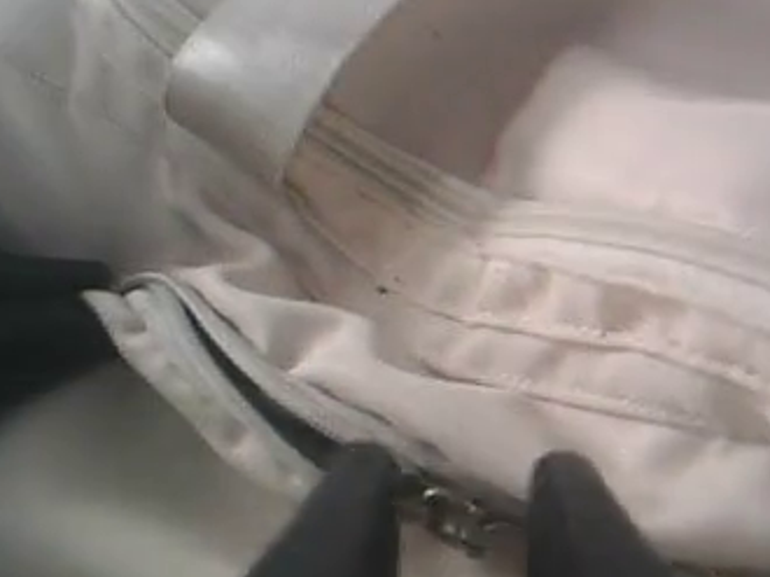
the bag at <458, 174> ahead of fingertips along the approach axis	149 mm.
